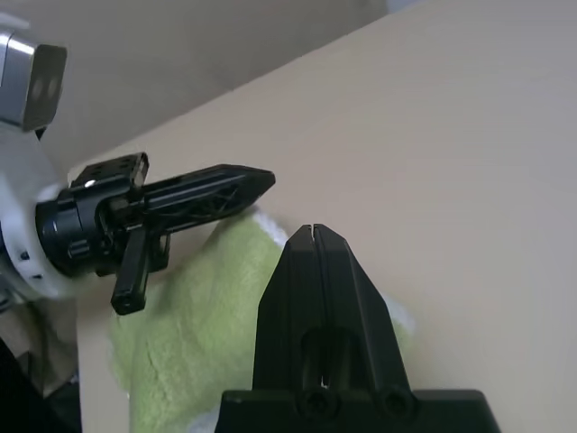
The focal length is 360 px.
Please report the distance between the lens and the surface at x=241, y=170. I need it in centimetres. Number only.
20.8
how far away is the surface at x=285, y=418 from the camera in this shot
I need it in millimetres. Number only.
61
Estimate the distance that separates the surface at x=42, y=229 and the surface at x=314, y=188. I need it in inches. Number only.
8.6
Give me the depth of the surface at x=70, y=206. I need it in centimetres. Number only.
18.7
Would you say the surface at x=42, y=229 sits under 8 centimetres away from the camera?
No
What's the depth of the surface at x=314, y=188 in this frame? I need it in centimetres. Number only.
33.3
